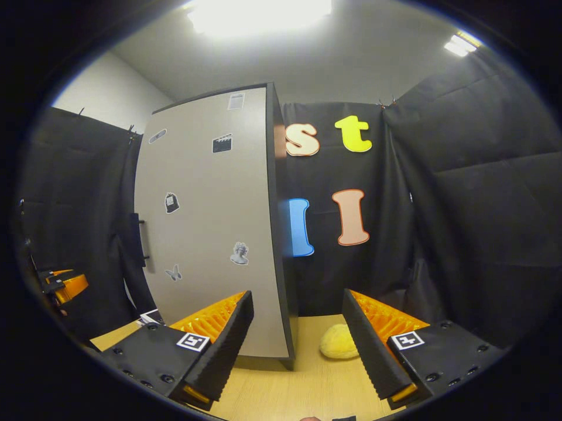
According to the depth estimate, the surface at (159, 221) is 37.4 cm from the camera.
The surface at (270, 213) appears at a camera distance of 35.4 cm.
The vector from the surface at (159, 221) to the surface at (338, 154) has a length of 85.3 cm.
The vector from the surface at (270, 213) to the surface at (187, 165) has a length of 22.2 cm.
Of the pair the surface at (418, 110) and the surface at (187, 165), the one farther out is the surface at (418, 110).
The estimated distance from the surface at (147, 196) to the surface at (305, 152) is 74.9 cm.
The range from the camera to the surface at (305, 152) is 89.9 cm.
